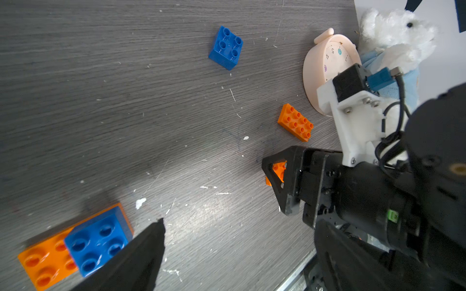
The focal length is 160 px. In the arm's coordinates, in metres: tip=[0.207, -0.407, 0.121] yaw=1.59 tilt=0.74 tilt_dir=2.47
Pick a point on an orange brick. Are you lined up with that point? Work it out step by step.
Orange brick: pixel (292, 120)
Spot straight below the gripper: (190, 195)
Gap right in the picture: about 0.149 m
Gap up in the picture: about 0.090 m
Picture right, in the arm's axes = (cos(yaw), sin(yaw)) = (cos(1.59), sin(1.59)) = (-0.019, 1.000)
Picture up, in the arm's axes = (-sin(yaw), cos(yaw)) = (-1.000, -0.019)
Move = gap right * picture right + gap up * picture up = 0.149 * (-0.019, 1.000) + 0.090 * (-1.000, -0.019) = (-0.093, 0.147) m
Goal = tip + move = (0.207, -0.407) + (-0.093, 0.147) = (0.114, -0.260) m
Length of the move = sqrt((-0.093)^2 + 0.147^2) = 0.174 m
Lined up (within 0.02 m)? 0.174 >= 0.02, so no
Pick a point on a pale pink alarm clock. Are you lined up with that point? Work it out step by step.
Pale pink alarm clock: pixel (334, 55)
Spot straight below the gripper: (190, 195)
Gap right in the picture: about 0.227 m
Gap up in the picture: about 0.198 m
Picture right, in the arm's axes = (cos(yaw), sin(yaw)) = (cos(1.59), sin(1.59)) = (-0.019, 1.000)
Picture up, in the arm's axes = (-sin(yaw), cos(yaw)) = (-1.000, -0.019)
Move = gap right * picture right + gap up * picture up = 0.227 * (-0.019, 1.000) + 0.198 * (-1.000, -0.019) = (-0.202, 0.223) m
Goal = tip + move = (0.207, -0.407) + (-0.202, 0.223) = (0.005, -0.184) m
Length of the move = sqrt((-0.202)^2 + 0.223^2) = 0.301 m
Lined up (within 0.02 m)? 0.301 >= 0.02, so no
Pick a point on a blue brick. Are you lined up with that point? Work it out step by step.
Blue brick: pixel (224, 55)
Spot straight below the gripper: (190, 195)
Gap right in the picture: about 0.030 m
Gap up in the picture: about 0.149 m
Picture right, in the arm's axes = (cos(yaw), sin(yaw)) = (cos(1.59), sin(1.59)) = (-0.019, 1.000)
Picture up, in the arm's axes = (-sin(yaw), cos(yaw)) = (-1.000, -0.019)
Move = gap right * picture right + gap up * picture up = 0.030 * (-0.019, 1.000) + 0.149 * (-1.000, -0.019) = (-0.150, 0.027) m
Goal = tip + move = (0.207, -0.407) + (-0.150, 0.027) = (0.057, -0.380) m
Length of the move = sqrt((-0.150)^2 + 0.027^2) = 0.152 m
Lined up (within 0.02 m)? 0.152 >= 0.02, so no
